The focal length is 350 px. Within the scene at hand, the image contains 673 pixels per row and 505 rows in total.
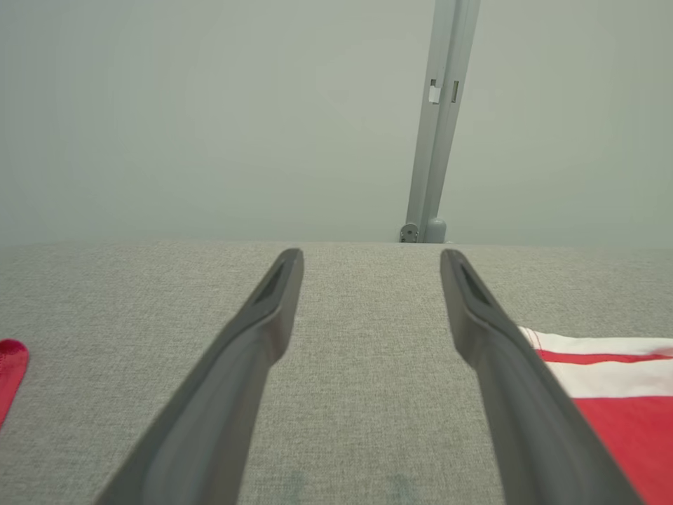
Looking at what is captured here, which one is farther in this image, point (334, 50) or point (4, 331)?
point (334, 50)

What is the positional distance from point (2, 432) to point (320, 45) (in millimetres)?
541

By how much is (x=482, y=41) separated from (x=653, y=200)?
508 millimetres

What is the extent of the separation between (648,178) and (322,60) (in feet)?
2.22

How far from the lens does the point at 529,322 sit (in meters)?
0.25

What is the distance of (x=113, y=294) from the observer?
274 mm

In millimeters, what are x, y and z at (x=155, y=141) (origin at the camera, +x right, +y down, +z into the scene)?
(-299, -186, 581)

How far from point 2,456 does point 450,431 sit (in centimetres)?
22.2

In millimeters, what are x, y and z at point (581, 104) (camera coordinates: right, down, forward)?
(433, -262, 558)

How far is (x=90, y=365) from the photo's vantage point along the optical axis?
0.704 feet

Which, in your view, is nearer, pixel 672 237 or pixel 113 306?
pixel 113 306

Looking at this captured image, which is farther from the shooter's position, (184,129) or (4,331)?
(184,129)

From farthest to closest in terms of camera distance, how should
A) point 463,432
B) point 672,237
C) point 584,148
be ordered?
point 672,237
point 584,148
point 463,432

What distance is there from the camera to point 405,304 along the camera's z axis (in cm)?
26.6

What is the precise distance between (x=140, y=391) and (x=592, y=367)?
10.53 inches

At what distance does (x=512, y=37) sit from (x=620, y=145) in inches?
12.12

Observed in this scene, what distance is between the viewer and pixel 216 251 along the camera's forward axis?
0.34 metres

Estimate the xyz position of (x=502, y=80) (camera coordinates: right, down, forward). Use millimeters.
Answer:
(279, -289, 541)

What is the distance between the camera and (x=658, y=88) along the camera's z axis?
0.54 meters

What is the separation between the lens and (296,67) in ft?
1.72

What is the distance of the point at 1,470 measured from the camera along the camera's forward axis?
0.533 ft

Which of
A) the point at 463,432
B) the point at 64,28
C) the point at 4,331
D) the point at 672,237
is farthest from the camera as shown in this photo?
the point at 672,237

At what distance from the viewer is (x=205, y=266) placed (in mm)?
311
